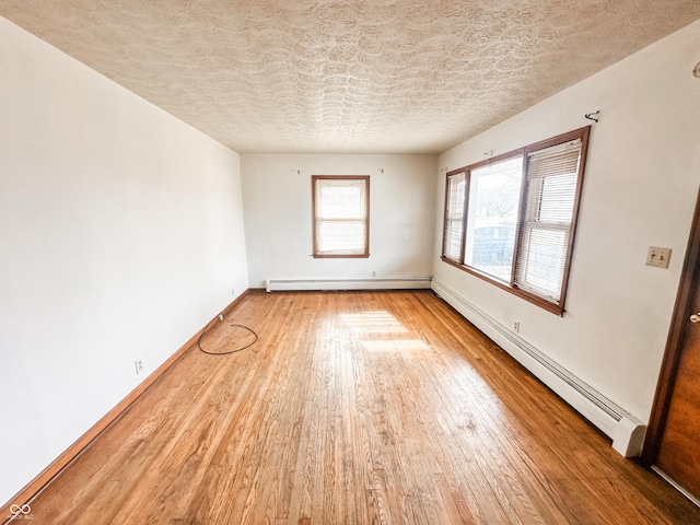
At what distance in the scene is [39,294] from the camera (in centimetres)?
144

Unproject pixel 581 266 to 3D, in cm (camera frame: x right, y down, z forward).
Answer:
(171, 3, 200)

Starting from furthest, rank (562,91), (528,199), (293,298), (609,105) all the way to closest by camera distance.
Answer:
(293,298)
(528,199)
(562,91)
(609,105)

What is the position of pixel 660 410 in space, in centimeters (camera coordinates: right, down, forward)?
(172, 82, 150)

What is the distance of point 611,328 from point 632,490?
87 centimetres

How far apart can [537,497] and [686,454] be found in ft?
2.61

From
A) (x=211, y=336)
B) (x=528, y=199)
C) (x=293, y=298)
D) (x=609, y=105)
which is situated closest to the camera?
(x=609, y=105)

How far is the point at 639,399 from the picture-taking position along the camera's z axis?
161cm

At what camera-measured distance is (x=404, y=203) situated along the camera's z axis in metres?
4.83

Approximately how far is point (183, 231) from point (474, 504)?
3.23m

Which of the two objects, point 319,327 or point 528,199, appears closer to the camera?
point 528,199

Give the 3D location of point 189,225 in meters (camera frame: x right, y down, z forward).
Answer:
(-1.78, -0.41, 3.02)

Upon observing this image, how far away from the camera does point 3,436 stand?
128 cm

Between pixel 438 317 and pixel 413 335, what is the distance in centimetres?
70

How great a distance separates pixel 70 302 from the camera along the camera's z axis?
63.3 inches

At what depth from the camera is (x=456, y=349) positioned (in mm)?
2887

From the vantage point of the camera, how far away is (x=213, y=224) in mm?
3609

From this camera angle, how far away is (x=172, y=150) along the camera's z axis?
2.69 m

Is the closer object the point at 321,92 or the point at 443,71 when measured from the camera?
the point at 443,71

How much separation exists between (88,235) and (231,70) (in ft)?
4.67

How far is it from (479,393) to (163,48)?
3.19m

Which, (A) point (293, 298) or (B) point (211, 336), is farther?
(A) point (293, 298)

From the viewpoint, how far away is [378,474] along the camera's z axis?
4.95 feet
